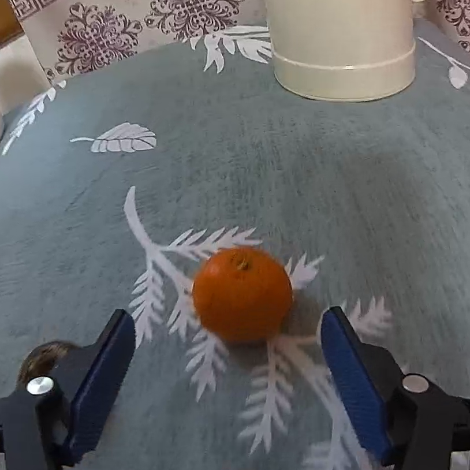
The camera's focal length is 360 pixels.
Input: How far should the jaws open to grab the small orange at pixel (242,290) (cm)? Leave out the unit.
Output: 3.8
